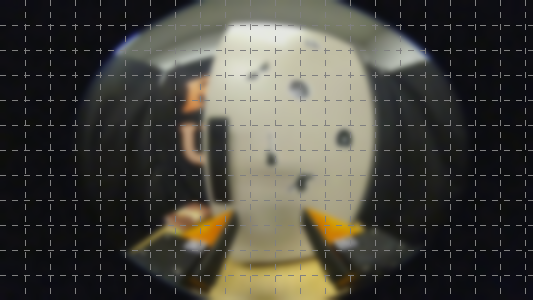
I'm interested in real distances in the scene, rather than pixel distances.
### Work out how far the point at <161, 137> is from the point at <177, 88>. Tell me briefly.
approx 450 mm

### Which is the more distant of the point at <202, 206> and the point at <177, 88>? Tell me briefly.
The point at <177, 88>, I'd say.

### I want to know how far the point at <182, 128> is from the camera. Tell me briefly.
Close to 752 mm.

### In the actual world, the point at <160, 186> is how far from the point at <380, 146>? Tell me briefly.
roughly 1604 mm

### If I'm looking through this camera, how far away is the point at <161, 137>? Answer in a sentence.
I'd estimate 763 mm.

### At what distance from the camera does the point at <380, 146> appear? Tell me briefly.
About 705 mm.

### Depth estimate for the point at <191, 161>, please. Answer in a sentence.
It's 764 mm away.

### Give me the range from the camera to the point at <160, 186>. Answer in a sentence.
The camera is 750 mm from the point at <160, 186>.

